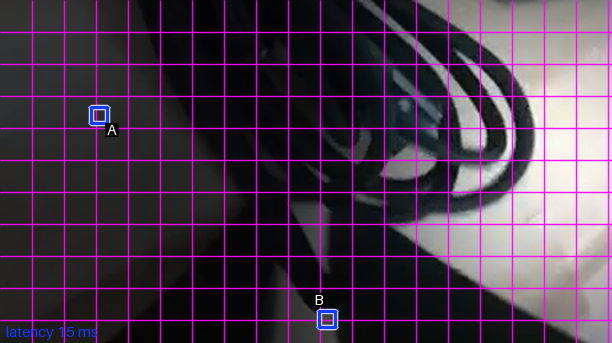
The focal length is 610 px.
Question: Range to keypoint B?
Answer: That's 0.116 meters.

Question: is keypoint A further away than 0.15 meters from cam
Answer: no

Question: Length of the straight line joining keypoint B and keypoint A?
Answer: I get 0.055 meters.

